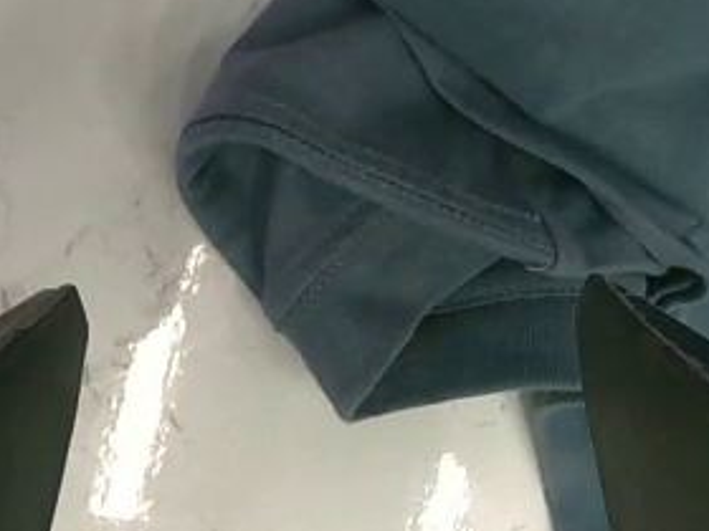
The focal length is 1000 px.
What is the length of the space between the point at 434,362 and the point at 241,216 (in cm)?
5.5

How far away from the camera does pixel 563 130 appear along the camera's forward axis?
21.1 cm

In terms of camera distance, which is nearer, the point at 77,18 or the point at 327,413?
the point at 77,18

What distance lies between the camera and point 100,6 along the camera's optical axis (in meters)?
0.199

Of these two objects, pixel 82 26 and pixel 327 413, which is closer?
pixel 82 26

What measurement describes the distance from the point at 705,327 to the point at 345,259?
11.5cm

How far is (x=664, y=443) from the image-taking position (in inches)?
4.42

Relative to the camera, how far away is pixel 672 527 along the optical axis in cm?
11.0

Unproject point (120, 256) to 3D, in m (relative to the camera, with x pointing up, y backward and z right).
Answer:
(0.002, -0.210, -0.050)

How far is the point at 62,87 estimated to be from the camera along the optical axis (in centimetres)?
19.8

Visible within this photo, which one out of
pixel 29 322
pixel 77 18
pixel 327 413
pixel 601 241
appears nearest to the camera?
pixel 29 322

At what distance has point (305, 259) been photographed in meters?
0.212

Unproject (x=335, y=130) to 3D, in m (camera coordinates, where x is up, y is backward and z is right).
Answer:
(0.028, -0.199, -0.004)

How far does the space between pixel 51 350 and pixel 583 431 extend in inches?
6.60

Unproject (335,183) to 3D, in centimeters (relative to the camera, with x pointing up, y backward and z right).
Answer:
(1.7, -20.8, -0.4)

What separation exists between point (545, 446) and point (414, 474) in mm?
38

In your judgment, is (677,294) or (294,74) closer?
(294,74)

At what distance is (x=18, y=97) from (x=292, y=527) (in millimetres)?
117

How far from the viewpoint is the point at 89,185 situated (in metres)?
0.204

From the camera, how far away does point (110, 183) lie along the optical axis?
0.677 ft

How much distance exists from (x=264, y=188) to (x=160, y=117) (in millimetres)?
27

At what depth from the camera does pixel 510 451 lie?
264mm

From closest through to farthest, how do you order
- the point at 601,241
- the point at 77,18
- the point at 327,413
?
the point at 77,18, the point at 601,241, the point at 327,413
